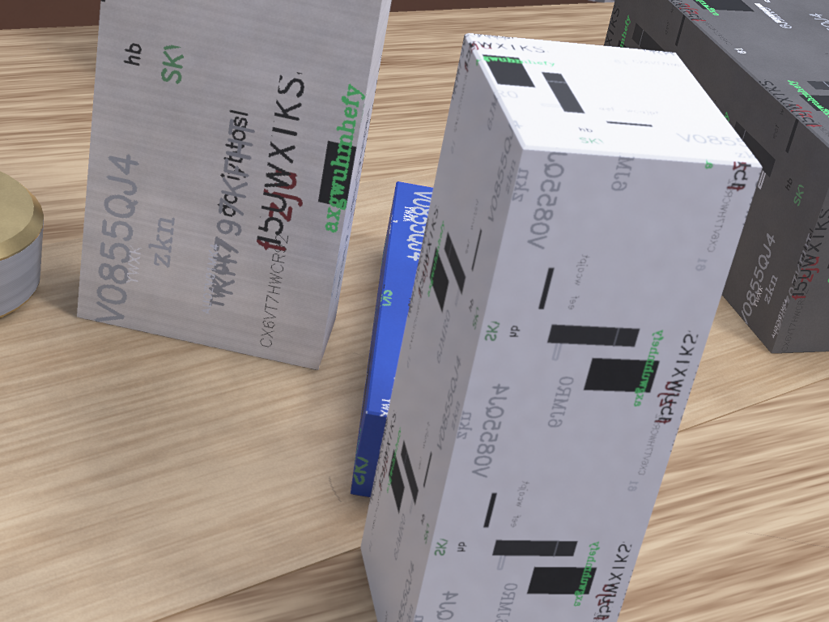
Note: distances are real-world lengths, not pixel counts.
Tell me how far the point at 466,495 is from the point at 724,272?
95 mm

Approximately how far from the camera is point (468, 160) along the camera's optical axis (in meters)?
0.442

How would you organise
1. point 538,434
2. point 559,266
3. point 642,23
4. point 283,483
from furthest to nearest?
point 642,23 → point 283,483 → point 538,434 → point 559,266

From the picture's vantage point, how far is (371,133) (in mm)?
830

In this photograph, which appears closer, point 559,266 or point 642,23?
point 559,266

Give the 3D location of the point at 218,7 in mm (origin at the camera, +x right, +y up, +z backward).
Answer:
(-69, 106, -564)

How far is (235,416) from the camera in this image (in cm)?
60.0

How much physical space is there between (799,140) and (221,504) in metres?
0.297

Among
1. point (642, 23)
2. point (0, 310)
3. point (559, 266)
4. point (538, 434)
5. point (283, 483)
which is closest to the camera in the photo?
point (559, 266)

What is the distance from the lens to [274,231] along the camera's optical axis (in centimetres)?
60.6

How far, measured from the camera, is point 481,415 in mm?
438

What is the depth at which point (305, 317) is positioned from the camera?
62.3cm

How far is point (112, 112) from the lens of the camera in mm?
589

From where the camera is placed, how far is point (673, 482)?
615mm

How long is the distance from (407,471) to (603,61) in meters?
0.137

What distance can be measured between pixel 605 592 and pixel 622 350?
0.089 metres

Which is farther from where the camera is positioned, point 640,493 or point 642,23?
point 642,23

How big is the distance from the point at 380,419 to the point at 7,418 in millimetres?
135

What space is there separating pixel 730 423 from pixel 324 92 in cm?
21.9

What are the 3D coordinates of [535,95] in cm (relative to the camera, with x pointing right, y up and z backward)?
(3.2, 5.7, -42.2)

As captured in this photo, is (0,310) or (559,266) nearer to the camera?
(559,266)

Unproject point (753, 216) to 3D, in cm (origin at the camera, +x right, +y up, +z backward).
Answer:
(15.1, 4.2, -71.8)

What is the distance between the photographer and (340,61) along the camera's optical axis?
0.568m
